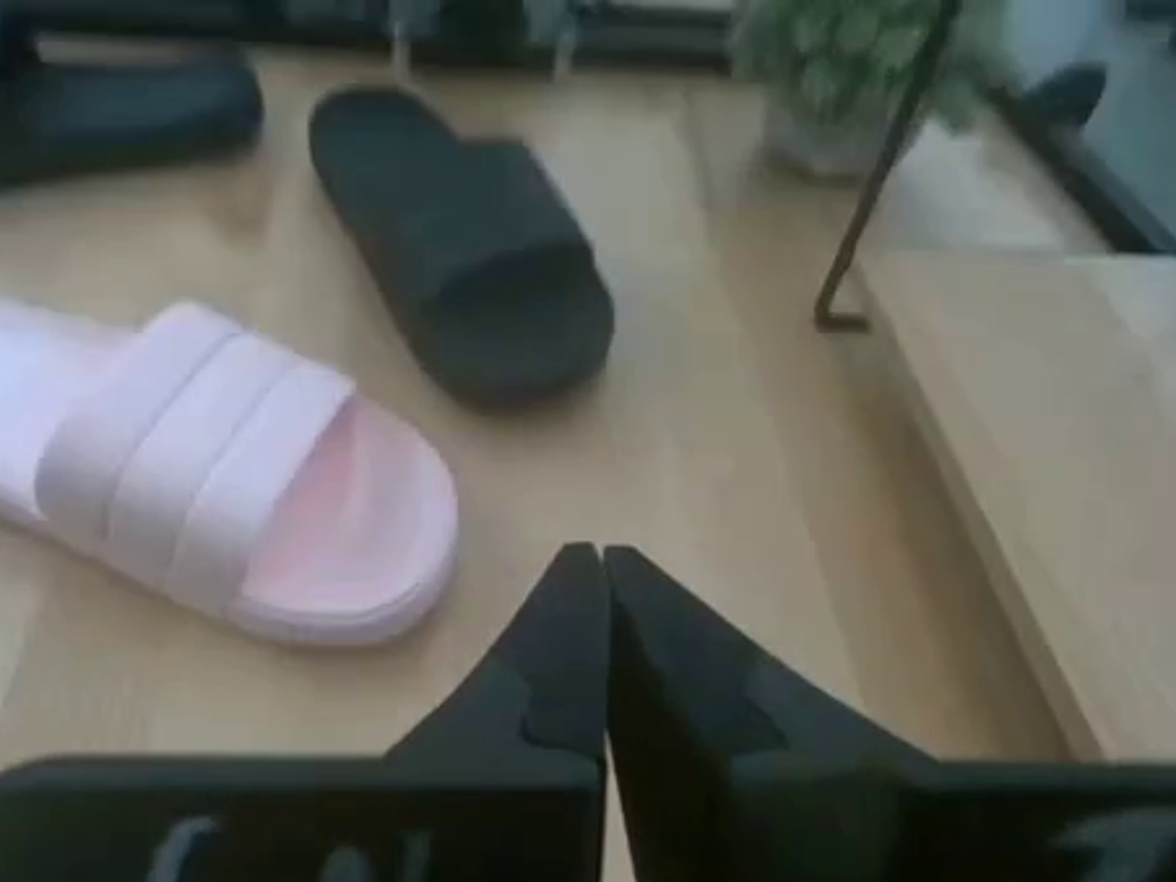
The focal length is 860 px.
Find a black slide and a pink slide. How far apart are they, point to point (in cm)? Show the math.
Black slide: at (451, 206), depth ≈ 35.7 cm
Pink slide: at (167, 441), depth ≈ 26.2 cm
Gap across the image ≈ 12.9 cm
Depth gap = 35.7 − 26.2 = 9.5 cm
Distance = √(gap across the image² + depth gap²) = √(12.9² + 9.5²) = 16.0 cm
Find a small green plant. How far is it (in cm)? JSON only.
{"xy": [831, 50], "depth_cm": 41.9}
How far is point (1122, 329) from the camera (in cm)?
36.0
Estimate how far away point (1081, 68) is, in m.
0.553
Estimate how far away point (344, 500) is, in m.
0.296
